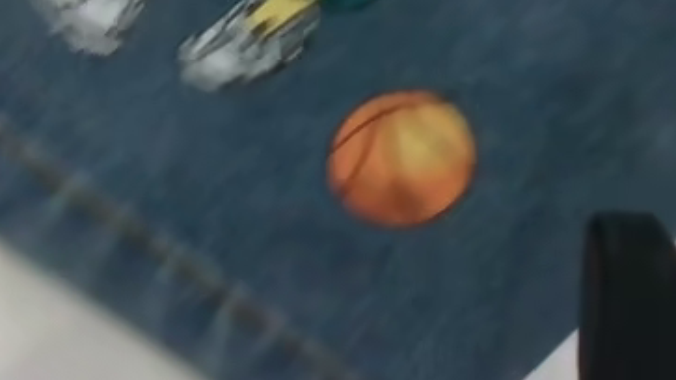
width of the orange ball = 3.0 cm
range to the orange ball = 22.4 cm
